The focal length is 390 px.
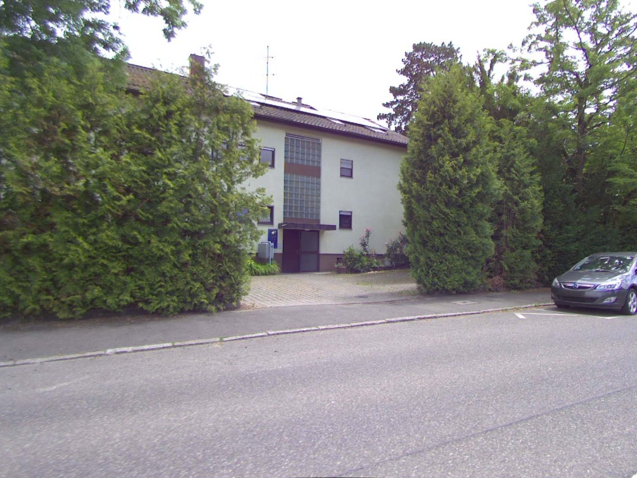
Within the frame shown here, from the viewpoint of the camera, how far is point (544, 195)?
14271 millimetres

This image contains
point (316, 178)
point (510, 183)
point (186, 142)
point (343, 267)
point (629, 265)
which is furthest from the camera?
point (316, 178)

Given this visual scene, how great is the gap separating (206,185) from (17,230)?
10.9 feet

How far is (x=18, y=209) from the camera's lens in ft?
23.6

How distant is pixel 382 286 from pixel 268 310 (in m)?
6.13

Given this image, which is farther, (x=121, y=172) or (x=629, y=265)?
(x=629, y=265)

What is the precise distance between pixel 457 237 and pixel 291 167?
34.9 ft

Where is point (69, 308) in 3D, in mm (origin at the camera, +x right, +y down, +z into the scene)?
(-4680, 1269, 7626)

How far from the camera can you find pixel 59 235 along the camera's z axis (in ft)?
24.4

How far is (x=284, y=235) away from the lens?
20.2m

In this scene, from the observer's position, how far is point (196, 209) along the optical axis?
27.5ft

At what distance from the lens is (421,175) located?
12.2m

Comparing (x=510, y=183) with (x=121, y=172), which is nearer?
(x=121, y=172)

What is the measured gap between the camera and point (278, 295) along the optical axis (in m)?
11.2

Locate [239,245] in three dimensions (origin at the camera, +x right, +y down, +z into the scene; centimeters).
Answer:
(-183, 15, 926)

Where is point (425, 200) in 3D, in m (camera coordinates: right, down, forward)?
(3.40, -1.15, 12.27)

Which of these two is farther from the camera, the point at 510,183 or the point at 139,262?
the point at 510,183

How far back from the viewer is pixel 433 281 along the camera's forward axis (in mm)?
11803

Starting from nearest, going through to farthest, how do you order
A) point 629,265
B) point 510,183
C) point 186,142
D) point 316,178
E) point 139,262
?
point 139,262, point 186,142, point 629,265, point 510,183, point 316,178

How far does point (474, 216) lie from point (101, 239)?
1026cm

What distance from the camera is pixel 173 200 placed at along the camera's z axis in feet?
26.5

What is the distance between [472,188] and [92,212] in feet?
32.2

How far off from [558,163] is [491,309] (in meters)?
11.0
